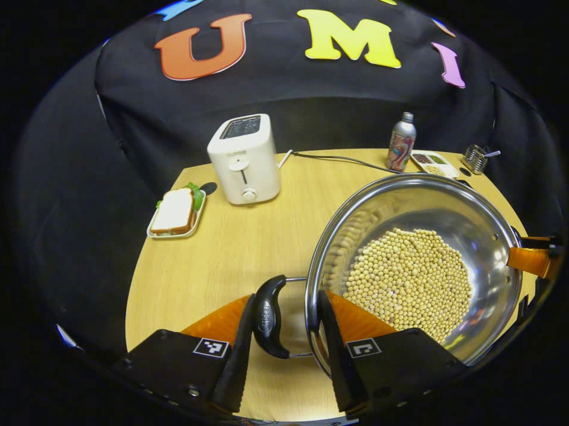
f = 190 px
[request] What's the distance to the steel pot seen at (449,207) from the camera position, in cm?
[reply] 16.6 cm.
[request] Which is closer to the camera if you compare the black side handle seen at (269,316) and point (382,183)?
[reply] The black side handle seen at (269,316).
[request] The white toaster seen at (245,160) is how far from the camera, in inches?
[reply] 12.6 in.
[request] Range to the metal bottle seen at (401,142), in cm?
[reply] 37.3 cm.
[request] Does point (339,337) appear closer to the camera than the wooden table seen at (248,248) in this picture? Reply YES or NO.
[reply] YES.
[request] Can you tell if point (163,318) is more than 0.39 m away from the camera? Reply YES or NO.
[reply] NO.
